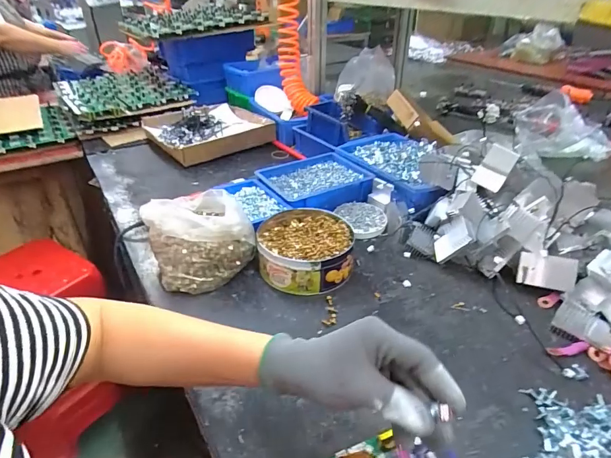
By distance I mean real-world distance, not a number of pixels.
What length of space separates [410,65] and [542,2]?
1456mm

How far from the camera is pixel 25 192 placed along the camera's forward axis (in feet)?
4.140

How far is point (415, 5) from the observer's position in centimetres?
83.5

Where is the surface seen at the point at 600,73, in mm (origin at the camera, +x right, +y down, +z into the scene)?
(1139, -601, 1515)

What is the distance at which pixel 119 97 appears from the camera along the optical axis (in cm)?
118.5

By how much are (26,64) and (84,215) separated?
0.861m

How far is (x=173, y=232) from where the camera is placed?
552 millimetres

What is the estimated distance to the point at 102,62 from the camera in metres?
1.480

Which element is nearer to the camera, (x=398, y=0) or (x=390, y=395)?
(x=390, y=395)

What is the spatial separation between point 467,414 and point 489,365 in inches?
3.27

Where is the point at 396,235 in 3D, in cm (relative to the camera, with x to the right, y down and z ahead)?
(16.0, 1.1, 68.8)

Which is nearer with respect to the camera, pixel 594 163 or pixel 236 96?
pixel 594 163

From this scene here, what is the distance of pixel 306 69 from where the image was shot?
4.010 feet

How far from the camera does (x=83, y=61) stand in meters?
1.519

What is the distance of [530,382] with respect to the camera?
455mm

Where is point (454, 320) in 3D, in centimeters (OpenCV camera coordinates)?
(20.5, 12.5, 53.8)

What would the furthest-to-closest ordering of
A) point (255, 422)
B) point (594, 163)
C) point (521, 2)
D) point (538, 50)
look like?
point (538, 50), point (594, 163), point (521, 2), point (255, 422)

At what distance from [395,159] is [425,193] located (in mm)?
121

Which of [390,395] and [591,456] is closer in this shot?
[390,395]

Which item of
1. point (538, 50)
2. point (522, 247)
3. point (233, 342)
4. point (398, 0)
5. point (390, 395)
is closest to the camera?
point (390, 395)

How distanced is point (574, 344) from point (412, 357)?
1.088ft

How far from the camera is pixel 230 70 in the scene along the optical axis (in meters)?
1.209

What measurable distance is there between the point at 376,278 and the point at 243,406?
284 mm
